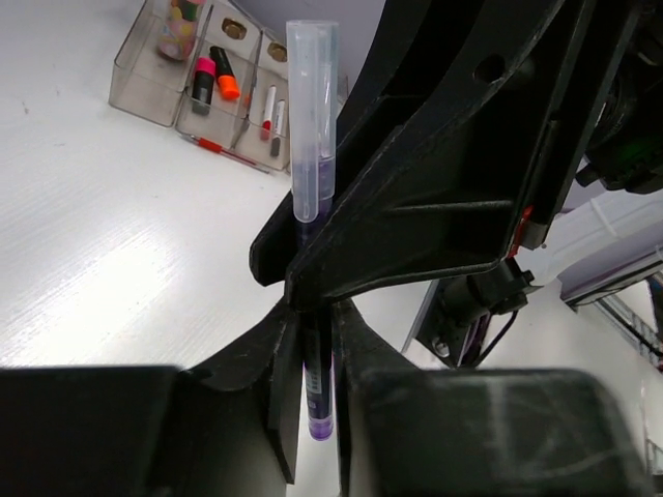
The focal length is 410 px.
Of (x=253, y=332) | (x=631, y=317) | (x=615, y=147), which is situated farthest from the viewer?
(x=631, y=317)

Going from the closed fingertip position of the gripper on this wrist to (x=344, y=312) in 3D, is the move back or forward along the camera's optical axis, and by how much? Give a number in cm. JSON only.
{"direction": "back", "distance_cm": 3.1}

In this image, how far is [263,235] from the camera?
111mm

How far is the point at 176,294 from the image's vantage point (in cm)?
41.1

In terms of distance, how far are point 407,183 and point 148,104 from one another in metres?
0.48

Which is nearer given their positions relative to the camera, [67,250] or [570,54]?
[570,54]

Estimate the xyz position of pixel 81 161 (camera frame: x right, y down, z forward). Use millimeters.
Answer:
(-271, -100, 430)

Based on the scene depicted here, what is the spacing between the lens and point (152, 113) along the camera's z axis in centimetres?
49.8

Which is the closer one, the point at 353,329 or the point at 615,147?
the point at 353,329

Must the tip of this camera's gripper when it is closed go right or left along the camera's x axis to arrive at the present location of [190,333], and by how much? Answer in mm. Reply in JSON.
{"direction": "left", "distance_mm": 136}

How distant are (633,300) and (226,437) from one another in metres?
1.25

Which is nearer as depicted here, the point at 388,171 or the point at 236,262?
the point at 388,171

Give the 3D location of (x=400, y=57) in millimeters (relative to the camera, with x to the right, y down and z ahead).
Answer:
(20, -59, 121)

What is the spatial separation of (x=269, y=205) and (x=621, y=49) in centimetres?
45.5

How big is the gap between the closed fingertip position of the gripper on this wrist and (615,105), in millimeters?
148

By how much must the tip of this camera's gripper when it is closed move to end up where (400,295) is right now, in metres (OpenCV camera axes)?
(0.100, 0.043, 0.434)

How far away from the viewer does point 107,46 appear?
1.740 ft

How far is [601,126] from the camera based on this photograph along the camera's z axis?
0.17 m

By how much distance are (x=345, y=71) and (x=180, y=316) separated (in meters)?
0.58

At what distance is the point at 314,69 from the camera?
0.09 m

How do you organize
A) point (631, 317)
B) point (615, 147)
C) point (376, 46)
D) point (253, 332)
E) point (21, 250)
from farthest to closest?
point (631, 317)
point (21, 250)
point (615, 147)
point (376, 46)
point (253, 332)

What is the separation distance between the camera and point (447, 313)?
60.3cm

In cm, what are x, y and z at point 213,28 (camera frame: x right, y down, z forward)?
(-18.9, -35.4, 62.9)

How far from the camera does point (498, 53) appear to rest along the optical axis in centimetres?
10.1

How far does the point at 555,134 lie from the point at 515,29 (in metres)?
0.04

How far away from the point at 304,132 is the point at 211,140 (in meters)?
0.48

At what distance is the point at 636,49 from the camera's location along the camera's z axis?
0.16 m
